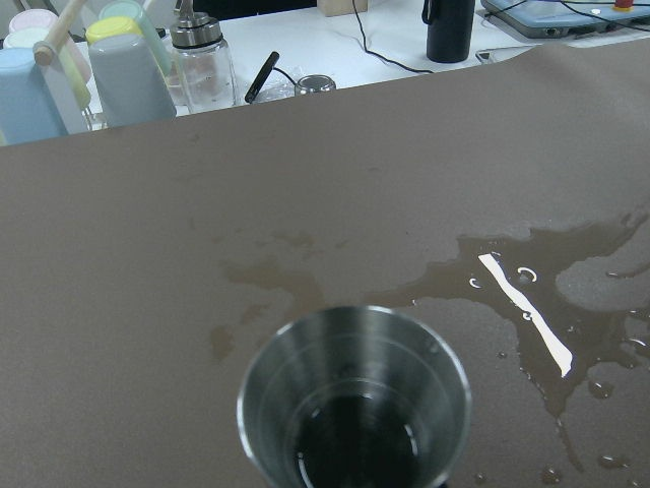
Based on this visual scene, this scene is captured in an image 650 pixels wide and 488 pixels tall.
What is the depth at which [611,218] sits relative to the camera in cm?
30.7

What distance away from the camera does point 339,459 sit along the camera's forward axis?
0.131 metres

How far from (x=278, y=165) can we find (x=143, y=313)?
0.544ft

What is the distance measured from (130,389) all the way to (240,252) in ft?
0.350

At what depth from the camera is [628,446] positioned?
0.199 m

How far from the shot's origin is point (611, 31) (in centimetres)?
82.8

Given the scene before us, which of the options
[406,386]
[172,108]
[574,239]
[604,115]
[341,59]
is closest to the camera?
[406,386]

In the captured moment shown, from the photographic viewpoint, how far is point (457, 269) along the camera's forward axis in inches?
11.12

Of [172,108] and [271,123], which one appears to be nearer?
[271,123]

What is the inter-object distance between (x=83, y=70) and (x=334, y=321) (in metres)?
0.626

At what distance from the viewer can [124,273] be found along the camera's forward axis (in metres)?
0.300

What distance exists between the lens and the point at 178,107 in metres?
0.540

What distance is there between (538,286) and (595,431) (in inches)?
3.40

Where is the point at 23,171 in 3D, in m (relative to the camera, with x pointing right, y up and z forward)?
(-0.259, 0.065, 0.404)

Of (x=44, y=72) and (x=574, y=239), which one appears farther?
(x=44, y=72)

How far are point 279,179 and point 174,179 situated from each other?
0.283 feet

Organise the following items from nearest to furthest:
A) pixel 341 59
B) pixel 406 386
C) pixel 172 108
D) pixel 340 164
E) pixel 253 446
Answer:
1. pixel 253 446
2. pixel 406 386
3. pixel 340 164
4. pixel 172 108
5. pixel 341 59

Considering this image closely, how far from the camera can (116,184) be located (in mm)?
379

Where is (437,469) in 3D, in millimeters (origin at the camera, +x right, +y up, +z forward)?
(24, -47, 101)

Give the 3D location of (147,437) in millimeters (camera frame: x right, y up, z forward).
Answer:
(-82, -88, 217)

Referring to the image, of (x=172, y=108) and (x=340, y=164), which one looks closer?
(x=340, y=164)

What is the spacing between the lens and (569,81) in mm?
454

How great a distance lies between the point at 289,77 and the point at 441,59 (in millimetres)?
254
